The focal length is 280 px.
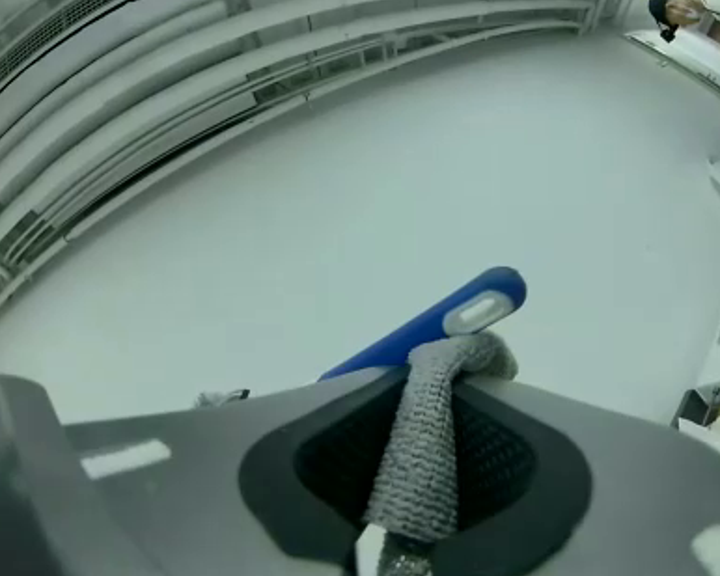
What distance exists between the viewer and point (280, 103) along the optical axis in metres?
1.13

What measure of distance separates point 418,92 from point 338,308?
114.9 centimetres

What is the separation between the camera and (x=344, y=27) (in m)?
0.92

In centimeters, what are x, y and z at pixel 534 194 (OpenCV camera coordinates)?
(61.6, -31.8, 83.6)

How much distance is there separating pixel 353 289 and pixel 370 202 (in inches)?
12.84

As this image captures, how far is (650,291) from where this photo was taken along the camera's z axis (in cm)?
61.5

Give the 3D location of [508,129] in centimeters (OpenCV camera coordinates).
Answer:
(63.3, -68.5, 98.2)

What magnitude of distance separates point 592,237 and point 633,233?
0.616ft

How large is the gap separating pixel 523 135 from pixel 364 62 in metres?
0.91

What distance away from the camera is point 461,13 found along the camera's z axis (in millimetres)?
985

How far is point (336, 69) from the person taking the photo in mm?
1245

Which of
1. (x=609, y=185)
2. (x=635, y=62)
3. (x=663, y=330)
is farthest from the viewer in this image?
(x=635, y=62)

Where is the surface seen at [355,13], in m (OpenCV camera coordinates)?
(-0.106, -1.372, 1.042)

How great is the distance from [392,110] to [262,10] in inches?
28.22

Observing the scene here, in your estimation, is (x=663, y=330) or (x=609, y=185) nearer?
(x=663, y=330)

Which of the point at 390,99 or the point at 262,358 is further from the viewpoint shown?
the point at 390,99

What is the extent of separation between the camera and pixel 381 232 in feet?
2.97

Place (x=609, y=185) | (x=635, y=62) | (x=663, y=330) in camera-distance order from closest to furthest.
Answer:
(x=663, y=330)
(x=609, y=185)
(x=635, y=62)

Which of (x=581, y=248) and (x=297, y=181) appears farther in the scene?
(x=297, y=181)

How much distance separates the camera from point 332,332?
81.2 centimetres

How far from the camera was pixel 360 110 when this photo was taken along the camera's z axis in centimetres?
119.2

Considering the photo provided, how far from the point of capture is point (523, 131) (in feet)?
3.16

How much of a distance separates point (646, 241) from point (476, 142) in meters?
0.78
